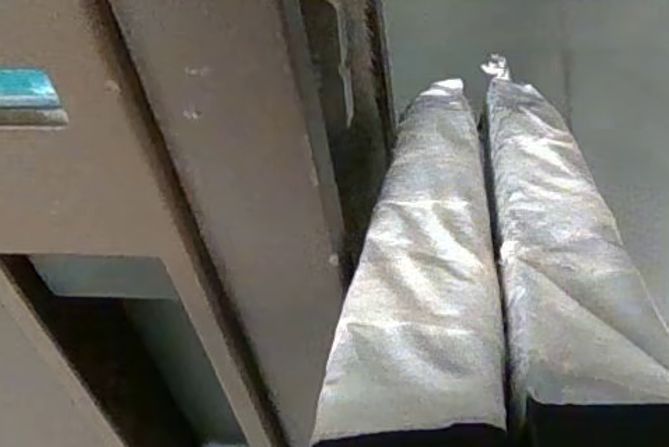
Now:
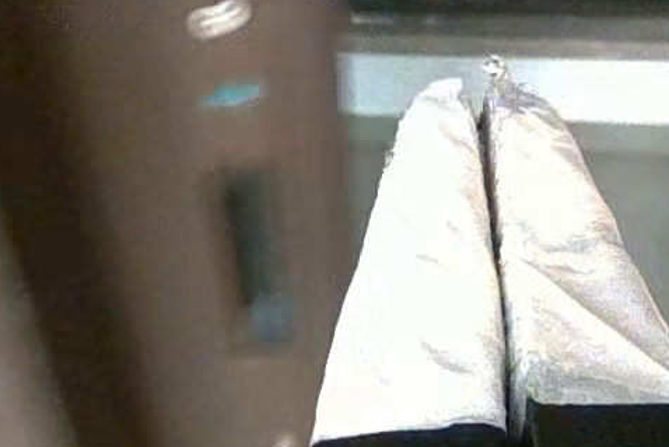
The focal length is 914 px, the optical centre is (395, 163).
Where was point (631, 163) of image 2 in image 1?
out of view
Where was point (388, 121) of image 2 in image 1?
out of view
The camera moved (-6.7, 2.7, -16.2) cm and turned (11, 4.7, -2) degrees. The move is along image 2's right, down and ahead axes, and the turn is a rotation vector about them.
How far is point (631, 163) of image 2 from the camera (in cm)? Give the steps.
Match in image 1: out of view, so can't triangulate
Depth ≈ 215.5 cm
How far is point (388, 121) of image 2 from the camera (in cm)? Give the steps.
Match in image 1: out of view, so can't triangulate
Depth ≈ 204.5 cm
